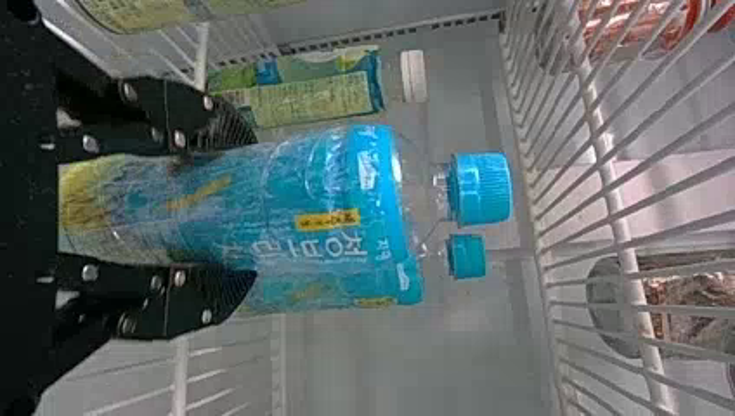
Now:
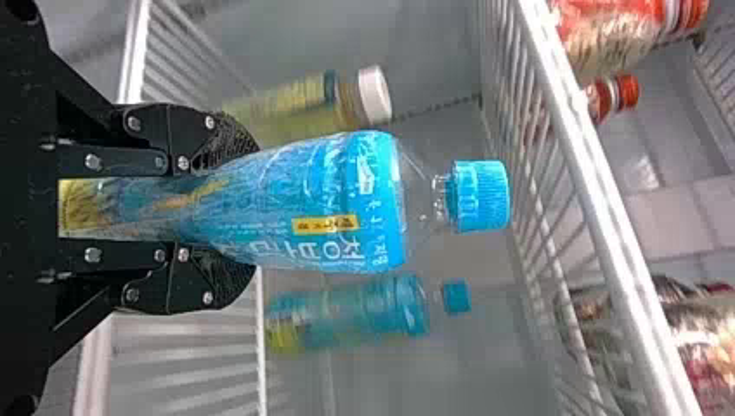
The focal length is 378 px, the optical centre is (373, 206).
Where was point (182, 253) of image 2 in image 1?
moved
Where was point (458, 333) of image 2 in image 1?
[444, 303]
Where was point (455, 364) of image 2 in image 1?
[437, 339]
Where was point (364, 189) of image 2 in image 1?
moved
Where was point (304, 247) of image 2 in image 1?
moved
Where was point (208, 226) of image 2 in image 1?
moved
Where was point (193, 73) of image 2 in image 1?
out of view
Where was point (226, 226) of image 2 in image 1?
moved
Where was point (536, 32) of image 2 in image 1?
out of view
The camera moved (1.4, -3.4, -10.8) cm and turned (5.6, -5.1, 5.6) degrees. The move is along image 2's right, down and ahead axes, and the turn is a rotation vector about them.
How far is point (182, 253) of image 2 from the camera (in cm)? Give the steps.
In image 1: it moved, so can't triangulate
Estimated depth ≈ 13.7 cm
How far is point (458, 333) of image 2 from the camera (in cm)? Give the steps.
In image 1: (444, 303)
Lens distortion: small
With the camera's turn undone = (444, 303) rotated by (-5.6, 5.1, -5.6) degrees = (494, 337)
Disparity in x = 494 - 458 = 36 px
Pixels from centre = 494 - 373 = 121 px
Depth = (focal length * move right - pixels from centre * move ahead) / disparity = (378 * 1.4 - 121 * (-10.8)) / 36 = (529.2 - (-1306.8)) / 36 = 1836 / 36 = 51.0 cm
